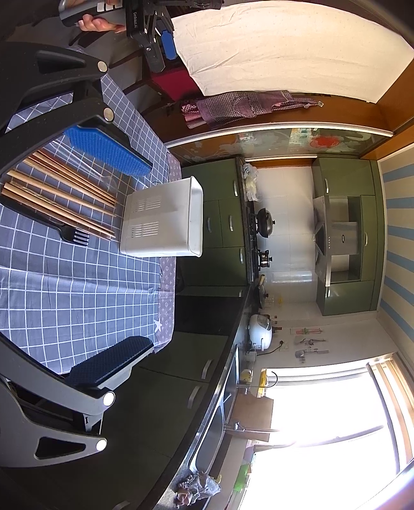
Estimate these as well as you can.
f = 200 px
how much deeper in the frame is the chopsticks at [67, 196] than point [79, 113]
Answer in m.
0.2 m
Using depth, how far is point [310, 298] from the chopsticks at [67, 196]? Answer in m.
2.6 m
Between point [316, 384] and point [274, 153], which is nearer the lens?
point [316, 384]
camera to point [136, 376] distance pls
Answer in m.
0.8 m
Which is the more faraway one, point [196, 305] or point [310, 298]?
point [310, 298]
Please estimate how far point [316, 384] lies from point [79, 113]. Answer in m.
1.9 m
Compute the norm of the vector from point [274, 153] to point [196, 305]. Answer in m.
1.6 m
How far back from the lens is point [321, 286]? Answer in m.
2.0 m
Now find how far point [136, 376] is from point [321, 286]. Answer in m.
2.1 m
